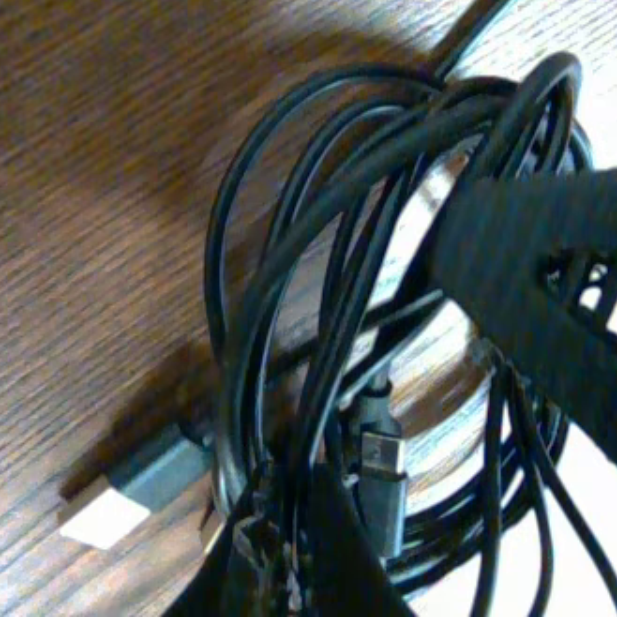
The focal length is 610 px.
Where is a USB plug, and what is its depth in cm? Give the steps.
Position in the image: (130, 492)
Endpoints: (69, 539), (195, 445)
Apparent size = √((195 − 69)² + (539 − 445)²) = 157 px
Real size ≈ 2.9 cm
Depth = focal length × real size ÷ apparent size = 610 × 2.9 ÷ 157 = 11.3 cm
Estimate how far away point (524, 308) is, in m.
0.08
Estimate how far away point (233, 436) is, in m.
0.09
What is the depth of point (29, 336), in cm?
9.9
